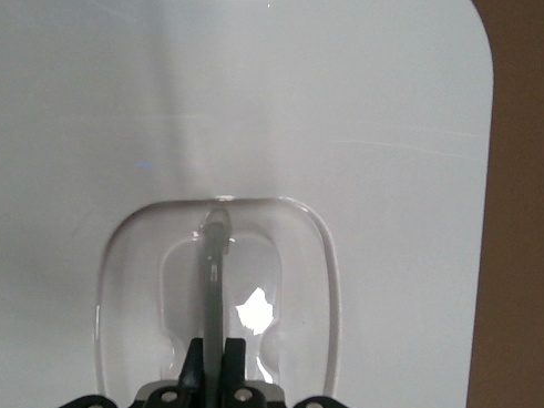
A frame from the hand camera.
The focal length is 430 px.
Q: In this picture, how far from the camera is the spot at pixel <504, 297> in mm?
A: approx. 383 millimetres
Q: how far away is the spot at pixel <228, 152> from the spot at pixel <340, 98>
Report lengths in mm.
A: approx. 51 millimetres
Q: Estimate the distance between the camera and the spot at pixel <290, 288>. Report lengths in mm.
A: approx. 180 millimetres
Q: need distance the spot at pixel <459, 10> to the spot at pixel <147, 13>
Report lengths in mm.
A: approx. 124 millimetres
Q: What distance separates the spot at pixel <228, 152> from the camera in mm?
A: approx. 170 millimetres
Q: Tell me the distance from the viewpoint to the spot at pixel <147, 13>. Report lengths in mm.
A: approx. 154 millimetres
Q: depth from camera for the spot at pixel <340, 98>
Report lengths in mm.
A: approx. 177 millimetres
Q: The spot at pixel <116, 204> — depth in mm?
A: approx. 162 millimetres
